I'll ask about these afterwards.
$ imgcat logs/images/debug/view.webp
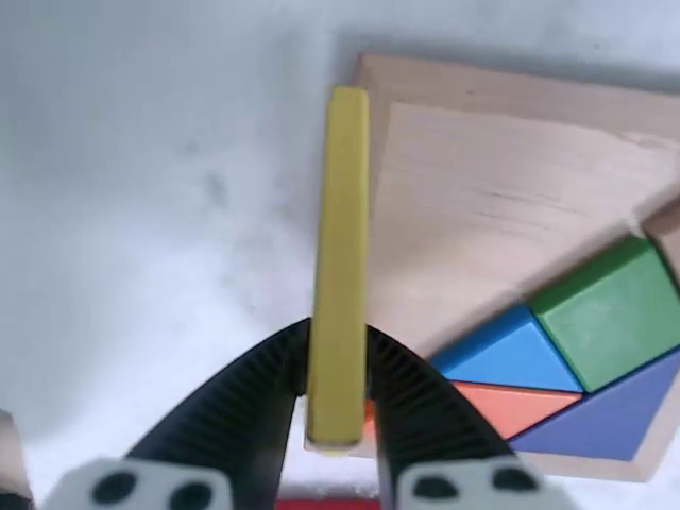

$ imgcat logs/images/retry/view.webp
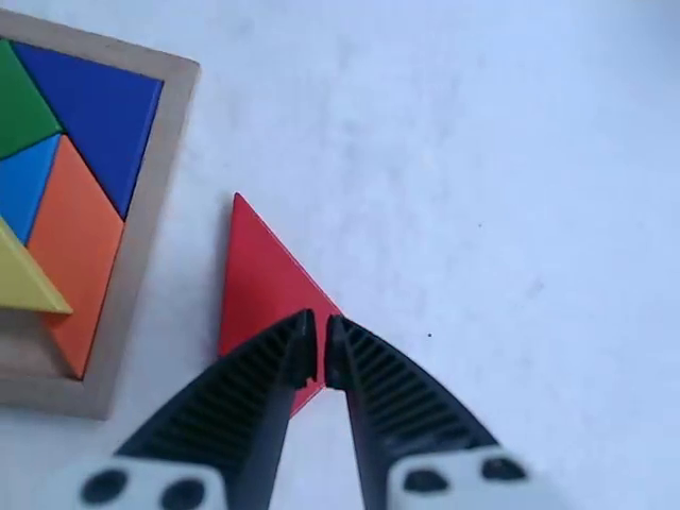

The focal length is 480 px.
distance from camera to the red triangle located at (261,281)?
15.8 cm
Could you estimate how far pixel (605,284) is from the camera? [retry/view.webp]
18.9 cm
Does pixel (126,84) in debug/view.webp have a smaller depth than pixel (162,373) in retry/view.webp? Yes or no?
yes
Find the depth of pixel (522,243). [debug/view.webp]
13.9 cm
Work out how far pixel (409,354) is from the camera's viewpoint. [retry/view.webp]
17.0 cm
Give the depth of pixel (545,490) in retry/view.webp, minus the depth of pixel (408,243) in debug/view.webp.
-6.6 cm
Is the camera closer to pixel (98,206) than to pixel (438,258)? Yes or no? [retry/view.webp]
yes
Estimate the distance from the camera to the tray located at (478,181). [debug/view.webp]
13.0 cm
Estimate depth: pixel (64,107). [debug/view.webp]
12.0 cm
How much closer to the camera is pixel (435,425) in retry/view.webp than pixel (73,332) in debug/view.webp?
5.9 cm
